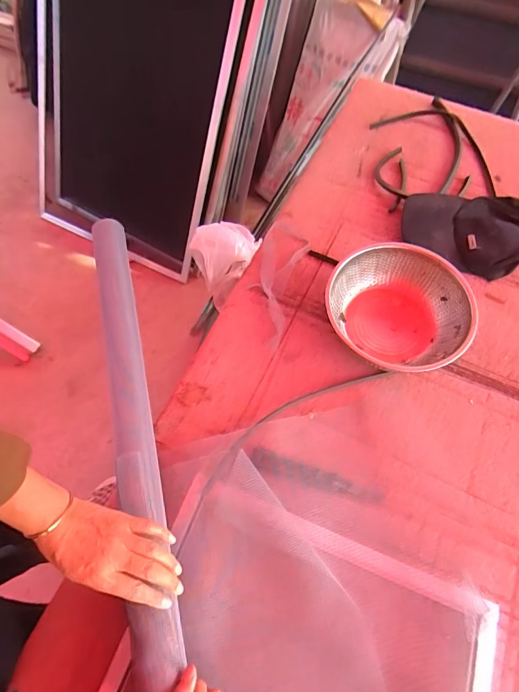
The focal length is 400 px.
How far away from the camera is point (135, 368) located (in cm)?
65.5

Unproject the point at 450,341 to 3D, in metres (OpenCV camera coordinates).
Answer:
(0.342, -0.008, 0.723)

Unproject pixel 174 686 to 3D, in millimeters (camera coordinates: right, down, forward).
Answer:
(-96, 385, 455)

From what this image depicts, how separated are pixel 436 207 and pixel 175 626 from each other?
35.40 inches

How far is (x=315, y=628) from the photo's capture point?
0.54 meters

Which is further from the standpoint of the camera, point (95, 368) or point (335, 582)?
point (95, 368)

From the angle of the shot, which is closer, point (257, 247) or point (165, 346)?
point (257, 247)

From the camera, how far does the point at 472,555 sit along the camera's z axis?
587 millimetres

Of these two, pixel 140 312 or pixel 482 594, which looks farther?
pixel 140 312

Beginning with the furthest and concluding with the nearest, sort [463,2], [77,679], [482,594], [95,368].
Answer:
[463,2], [95,368], [482,594], [77,679]

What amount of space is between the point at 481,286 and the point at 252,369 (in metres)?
0.51

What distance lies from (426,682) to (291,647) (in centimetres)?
16.9

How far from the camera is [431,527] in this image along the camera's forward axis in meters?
0.60

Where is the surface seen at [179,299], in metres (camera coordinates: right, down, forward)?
(-0.309, -0.179, 1.546)

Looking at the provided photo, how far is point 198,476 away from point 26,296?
134.2cm

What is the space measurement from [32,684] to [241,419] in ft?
1.40

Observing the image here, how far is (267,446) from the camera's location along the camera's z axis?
2.068 ft

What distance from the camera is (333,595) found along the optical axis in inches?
21.64

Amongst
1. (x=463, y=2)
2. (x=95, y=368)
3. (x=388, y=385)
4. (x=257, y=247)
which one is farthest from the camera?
(x=463, y=2)

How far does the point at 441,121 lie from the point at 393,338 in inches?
27.61

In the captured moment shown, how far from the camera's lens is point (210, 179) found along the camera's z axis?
5.273ft

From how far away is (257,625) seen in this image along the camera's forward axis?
0.54m

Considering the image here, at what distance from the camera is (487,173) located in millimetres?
993
